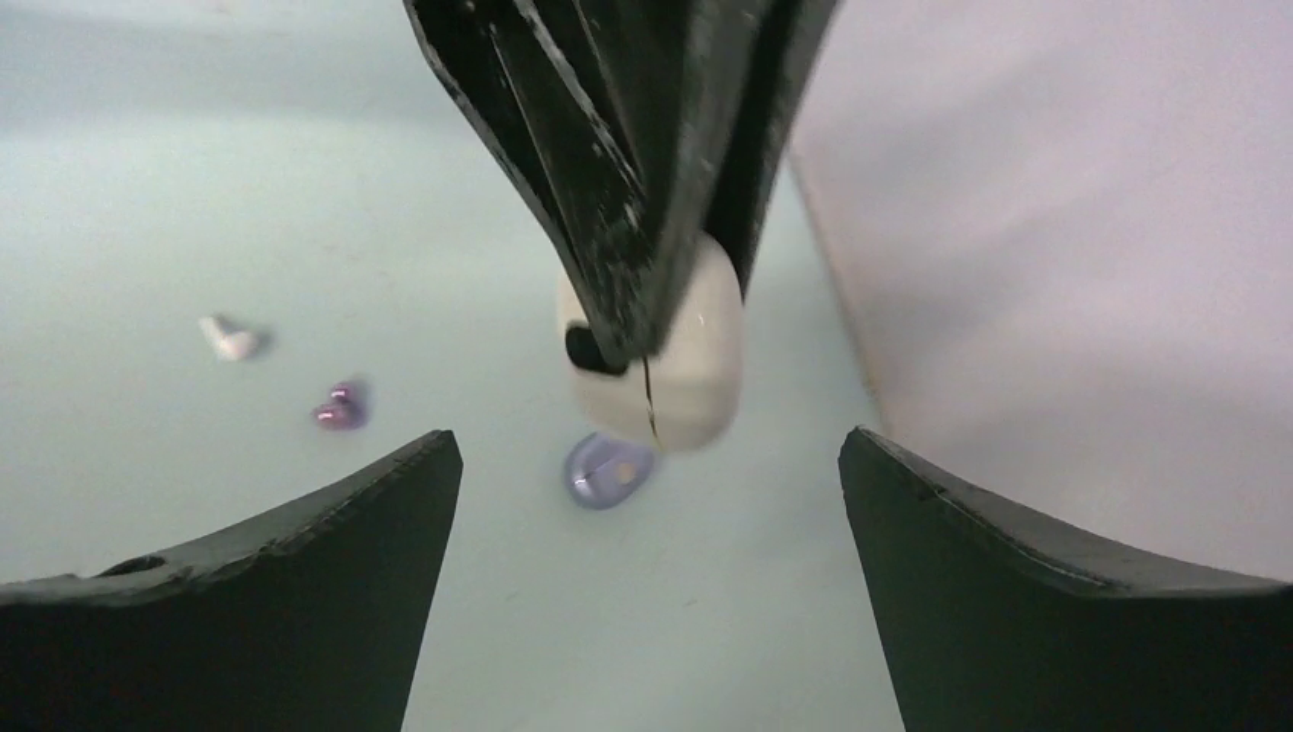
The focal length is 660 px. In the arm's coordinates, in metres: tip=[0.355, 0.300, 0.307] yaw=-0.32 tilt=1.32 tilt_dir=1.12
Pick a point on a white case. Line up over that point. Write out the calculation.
White case: at (671, 366)
Going straight down, the gripper lands at: (649, 444)
Gap right in the picture ≈ -0.005 m (as if seen from straight overhead; perspective puts the point's pixel right of the landing spot)
Gap up in the picture ≈ 0.011 m
Picture right, in the arm's axes = (cos(yaw), sin(yaw)) = (cos(-0.32), sin(-0.32)) = (0.949, -0.315)
Picture up, in the arm's axes = (-sin(yaw), cos(yaw)) = (0.315, 0.949)
Move = gap right × picture right + gap up × picture up = -0.005 × (0.949, -0.315) + 0.011 × (0.315, 0.949) = (-0.001, 0.012) m
New position = tip + move = (0.355, 0.300) + (-0.001, 0.012) = (0.354, 0.312) m
Distance to move = √((-0.001)² + 0.012²) = 0.012 m
Already lined up (within 0.02 m)? 0.012 < 0.02, so yes
